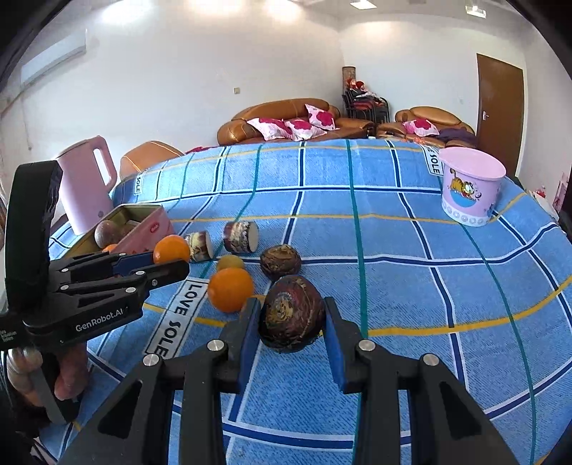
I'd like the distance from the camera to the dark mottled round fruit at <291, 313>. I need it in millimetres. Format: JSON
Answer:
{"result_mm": 102}
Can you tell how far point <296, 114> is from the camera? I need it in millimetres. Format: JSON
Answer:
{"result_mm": 2571}
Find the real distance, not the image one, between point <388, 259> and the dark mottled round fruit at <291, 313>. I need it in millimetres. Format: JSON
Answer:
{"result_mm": 137}
